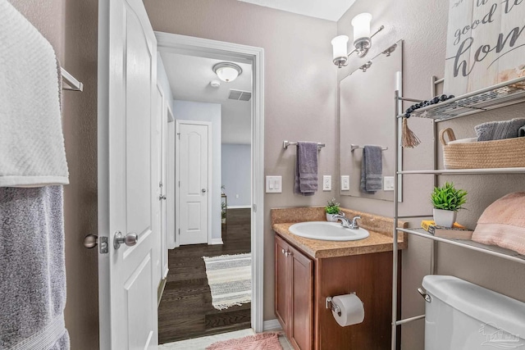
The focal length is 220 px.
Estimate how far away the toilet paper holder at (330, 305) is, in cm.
114.5
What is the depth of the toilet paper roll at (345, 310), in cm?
106.6
